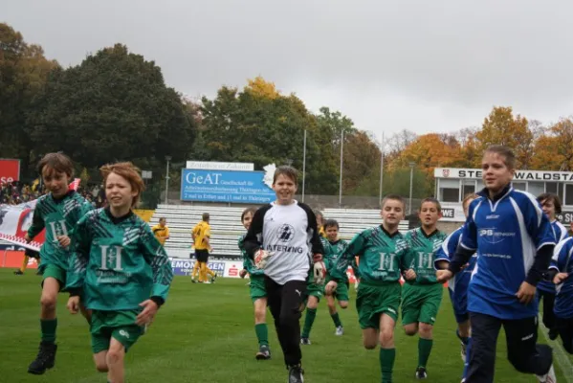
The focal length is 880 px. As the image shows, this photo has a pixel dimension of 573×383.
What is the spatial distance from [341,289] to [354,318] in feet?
12.5

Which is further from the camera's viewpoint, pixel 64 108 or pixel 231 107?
pixel 231 107

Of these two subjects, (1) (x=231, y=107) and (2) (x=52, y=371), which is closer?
(2) (x=52, y=371)

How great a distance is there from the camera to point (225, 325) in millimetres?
15805

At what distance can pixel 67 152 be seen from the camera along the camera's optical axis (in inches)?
2614

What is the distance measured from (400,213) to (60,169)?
12.0ft

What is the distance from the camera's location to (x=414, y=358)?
12171mm

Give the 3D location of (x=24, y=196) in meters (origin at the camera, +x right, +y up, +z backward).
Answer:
(-14.29, -0.29, -48.13)

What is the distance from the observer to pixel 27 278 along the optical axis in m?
26.8

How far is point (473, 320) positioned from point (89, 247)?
3.14 metres

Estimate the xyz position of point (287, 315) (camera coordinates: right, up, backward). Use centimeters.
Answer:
(1, -124, -886)

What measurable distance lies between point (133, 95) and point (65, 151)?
6.70m

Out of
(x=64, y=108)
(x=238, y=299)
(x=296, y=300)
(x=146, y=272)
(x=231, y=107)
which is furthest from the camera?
(x=231, y=107)

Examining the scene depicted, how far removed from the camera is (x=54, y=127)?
65634 mm

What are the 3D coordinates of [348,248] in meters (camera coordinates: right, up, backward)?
(0.69, -0.63, -9.73)

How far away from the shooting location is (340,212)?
57717mm

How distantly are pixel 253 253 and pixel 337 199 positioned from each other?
52304 millimetres

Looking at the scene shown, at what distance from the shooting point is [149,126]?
6801cm

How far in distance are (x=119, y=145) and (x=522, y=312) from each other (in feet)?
198

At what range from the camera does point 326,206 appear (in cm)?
6100

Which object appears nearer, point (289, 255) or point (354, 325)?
point (289, 255)

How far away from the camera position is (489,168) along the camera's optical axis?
7.20 m

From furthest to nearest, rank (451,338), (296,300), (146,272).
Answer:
(451,338) > (296,300) > (146,272)
